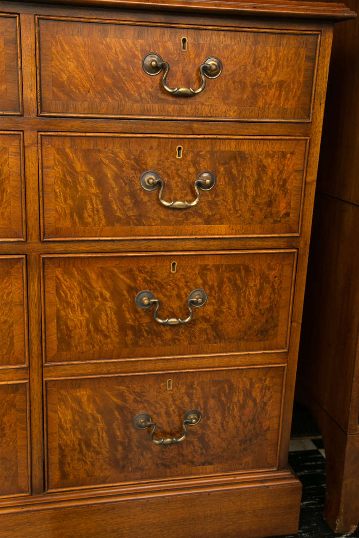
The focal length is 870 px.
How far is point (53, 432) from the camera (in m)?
1.387
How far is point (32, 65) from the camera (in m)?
1.238
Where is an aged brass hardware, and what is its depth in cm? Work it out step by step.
Location: (205, 71)
Opposite edges: (142, 68), (219, 76)
Apparent span = sqrt((219 - 142)^2 + (76 - 68)^2) = 77 px
Real span ≈ 11.3 cm
Distance from the camera = focal length * real span / apparent span = 870 * 11.3 / 77 = 127.7 cm
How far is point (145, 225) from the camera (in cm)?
133.4
